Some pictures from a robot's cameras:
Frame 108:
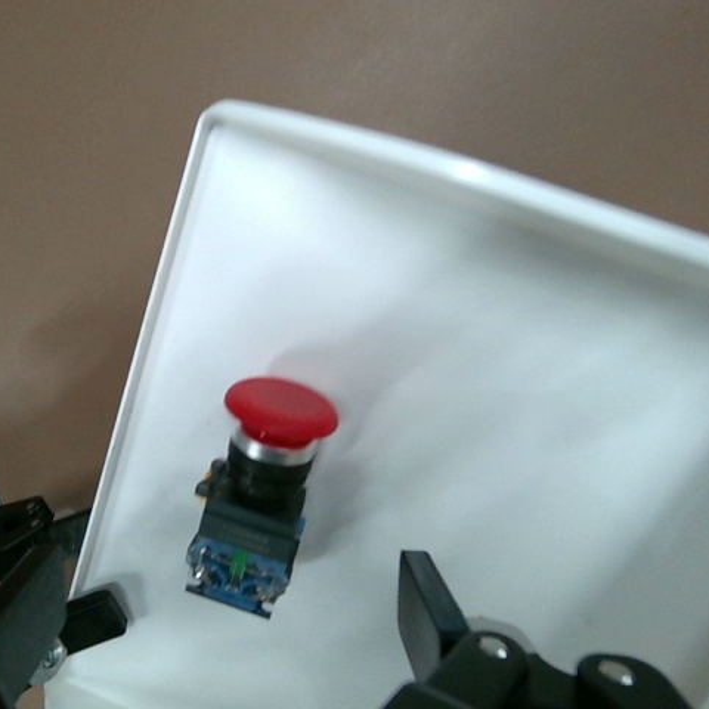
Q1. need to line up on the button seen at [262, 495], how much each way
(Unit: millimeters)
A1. 7 mm right and 6 mm up

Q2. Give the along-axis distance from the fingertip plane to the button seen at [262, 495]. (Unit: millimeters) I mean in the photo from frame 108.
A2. roughly 41 mm

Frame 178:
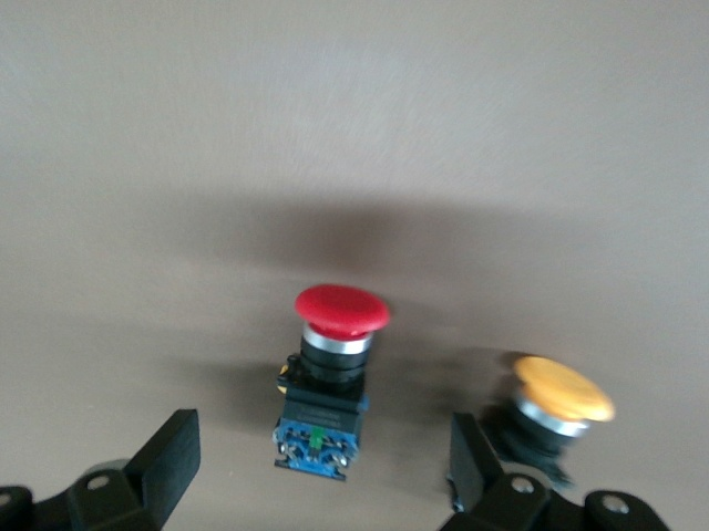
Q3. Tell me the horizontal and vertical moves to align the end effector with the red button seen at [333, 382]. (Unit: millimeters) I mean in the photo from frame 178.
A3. 1 mm right and 10 mm up

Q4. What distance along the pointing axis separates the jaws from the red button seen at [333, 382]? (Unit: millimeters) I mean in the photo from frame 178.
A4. roughly 16 mm

